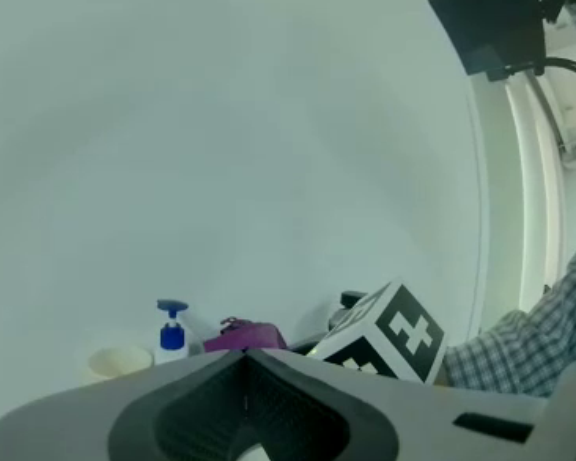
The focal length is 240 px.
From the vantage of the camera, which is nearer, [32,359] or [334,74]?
[32,359]

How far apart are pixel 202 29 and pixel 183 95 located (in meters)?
0.136

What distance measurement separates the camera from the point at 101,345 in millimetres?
245

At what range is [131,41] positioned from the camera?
0.250 metres

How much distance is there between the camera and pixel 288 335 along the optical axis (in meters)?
0.380

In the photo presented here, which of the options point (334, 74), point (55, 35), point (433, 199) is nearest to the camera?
point (55, 35)

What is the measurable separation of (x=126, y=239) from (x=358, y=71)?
0.534 meters

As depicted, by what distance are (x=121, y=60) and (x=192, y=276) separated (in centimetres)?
34.1

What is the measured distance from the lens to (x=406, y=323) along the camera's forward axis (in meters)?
0.151

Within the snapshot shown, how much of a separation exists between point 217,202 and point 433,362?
0.294m

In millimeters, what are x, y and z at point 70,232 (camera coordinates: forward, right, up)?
(226, -279, -3)

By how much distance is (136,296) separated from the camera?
10.62 inches

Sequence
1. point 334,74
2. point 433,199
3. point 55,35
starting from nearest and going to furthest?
point 55,35 < point 334,74 < point 433,199

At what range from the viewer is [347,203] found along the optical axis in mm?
426

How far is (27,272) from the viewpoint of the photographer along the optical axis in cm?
19.6

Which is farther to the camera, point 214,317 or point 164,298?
point 214,317

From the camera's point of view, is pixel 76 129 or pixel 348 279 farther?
pixel 348 279

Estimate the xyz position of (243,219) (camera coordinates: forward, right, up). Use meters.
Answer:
(0.338, -0.064, 0.016)

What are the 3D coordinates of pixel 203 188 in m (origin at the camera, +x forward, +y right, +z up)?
(0.310, -0.115, 0.060)

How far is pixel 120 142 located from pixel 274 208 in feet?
0.795

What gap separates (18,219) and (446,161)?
2.920ft

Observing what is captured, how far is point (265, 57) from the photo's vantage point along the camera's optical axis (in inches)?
13.86

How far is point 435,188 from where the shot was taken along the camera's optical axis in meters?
0.560
